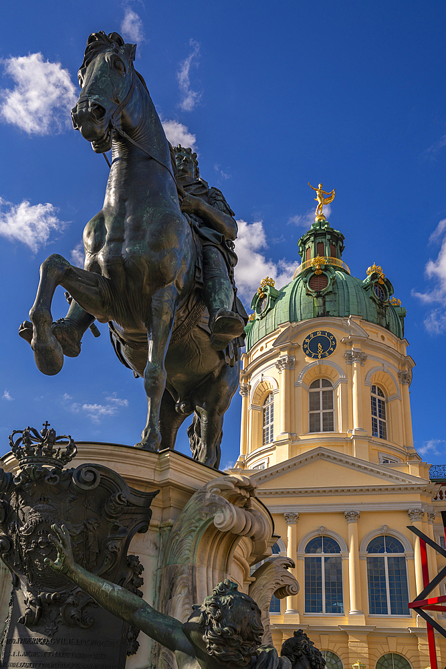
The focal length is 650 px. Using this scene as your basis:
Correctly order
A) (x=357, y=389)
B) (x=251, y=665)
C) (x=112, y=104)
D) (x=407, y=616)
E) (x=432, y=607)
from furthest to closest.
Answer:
(x=357, y=389), (x=407, y=616), (x=432, y=607), (x=112, y=104), (x=251, y=665)

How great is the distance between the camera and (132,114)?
4.56 meters

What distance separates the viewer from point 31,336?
4.29m

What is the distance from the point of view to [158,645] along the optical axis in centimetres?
337

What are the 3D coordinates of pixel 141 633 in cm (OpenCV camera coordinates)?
(-43, 156, 340)

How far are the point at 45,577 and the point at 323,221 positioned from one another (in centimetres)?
5006

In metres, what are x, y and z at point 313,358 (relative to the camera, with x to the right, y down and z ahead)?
(5.77, 1.56, 41.50)

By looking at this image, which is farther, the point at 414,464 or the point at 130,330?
the point at 414,464

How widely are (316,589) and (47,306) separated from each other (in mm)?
31724

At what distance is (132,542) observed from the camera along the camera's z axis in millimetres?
3643

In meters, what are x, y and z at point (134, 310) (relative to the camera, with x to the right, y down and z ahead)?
(-0.62, -0.17, 4.52)

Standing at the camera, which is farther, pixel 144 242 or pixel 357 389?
pixel 357 389

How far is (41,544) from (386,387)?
134 feet

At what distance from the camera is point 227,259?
209 inches

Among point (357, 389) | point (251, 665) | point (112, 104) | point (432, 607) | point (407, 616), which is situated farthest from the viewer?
point (357, 389)

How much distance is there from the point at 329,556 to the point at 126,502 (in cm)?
3207

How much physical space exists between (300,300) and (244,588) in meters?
40.7

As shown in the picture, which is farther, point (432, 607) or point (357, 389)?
point (357, 389)

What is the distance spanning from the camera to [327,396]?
4128cm

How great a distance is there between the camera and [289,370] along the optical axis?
41.4 metres

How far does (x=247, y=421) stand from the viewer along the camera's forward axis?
1706 inches

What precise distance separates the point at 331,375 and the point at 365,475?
8.57 meters

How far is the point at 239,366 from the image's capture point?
18.5ft
